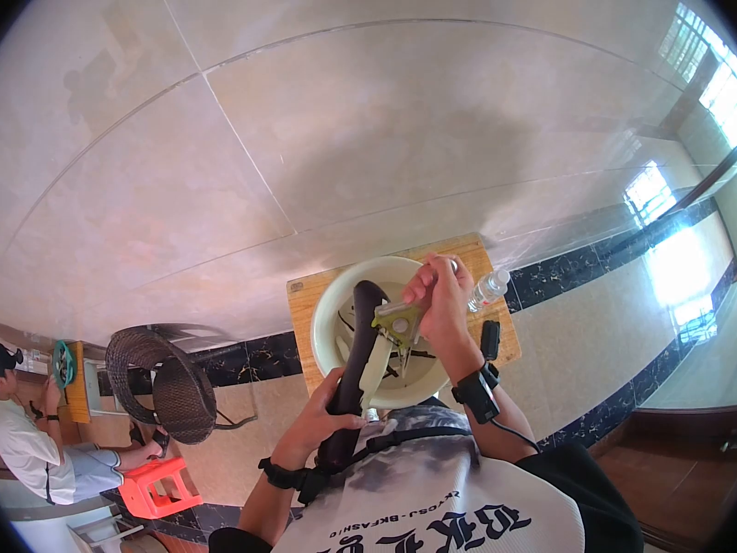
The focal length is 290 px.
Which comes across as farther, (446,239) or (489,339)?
(446,239)

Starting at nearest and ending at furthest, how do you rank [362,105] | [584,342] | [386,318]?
[362,105] < [386,318] < [584,342]

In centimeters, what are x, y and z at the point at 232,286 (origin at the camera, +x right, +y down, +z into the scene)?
(-40.6, 3.2, 77.9)

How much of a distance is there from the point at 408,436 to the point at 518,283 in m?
1.449

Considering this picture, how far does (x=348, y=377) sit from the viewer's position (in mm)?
406

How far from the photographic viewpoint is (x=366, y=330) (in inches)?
16.60

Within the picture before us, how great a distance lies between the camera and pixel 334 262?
2.586 ft

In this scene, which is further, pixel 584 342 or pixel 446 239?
pixel 584 342

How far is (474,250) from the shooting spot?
32.34 inches

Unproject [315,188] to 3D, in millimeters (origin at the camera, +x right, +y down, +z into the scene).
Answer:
(-91, -149, 462)

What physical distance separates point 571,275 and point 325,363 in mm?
1793

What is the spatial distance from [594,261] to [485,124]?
6.379ft

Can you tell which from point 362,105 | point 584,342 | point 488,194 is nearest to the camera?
point 362,105

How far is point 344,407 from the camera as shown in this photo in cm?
39.7

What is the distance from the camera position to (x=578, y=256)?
1.662 meters

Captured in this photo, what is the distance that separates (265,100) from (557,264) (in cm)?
196.9

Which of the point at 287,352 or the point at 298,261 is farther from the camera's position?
the point at 287,352

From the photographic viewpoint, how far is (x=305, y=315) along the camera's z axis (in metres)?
0.781

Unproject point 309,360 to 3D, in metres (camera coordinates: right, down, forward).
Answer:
(-0.163, 0.233, 0.751)

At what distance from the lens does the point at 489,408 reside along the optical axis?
0.312m

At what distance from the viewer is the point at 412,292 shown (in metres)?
0.398

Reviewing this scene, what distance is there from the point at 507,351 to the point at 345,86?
29.85 inches

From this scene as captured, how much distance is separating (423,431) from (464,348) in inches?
7.78
